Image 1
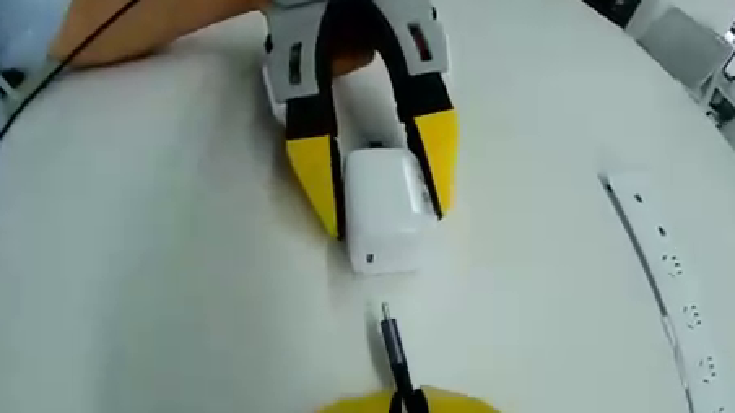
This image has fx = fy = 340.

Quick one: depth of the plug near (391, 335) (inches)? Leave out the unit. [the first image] 5.3
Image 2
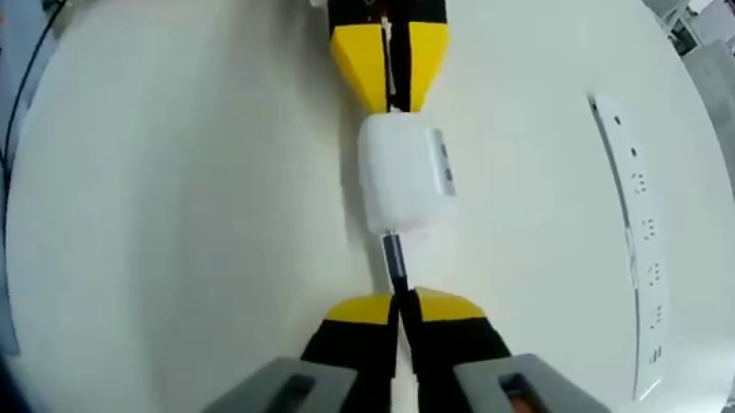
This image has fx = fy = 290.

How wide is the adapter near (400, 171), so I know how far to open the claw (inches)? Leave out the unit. 1.5
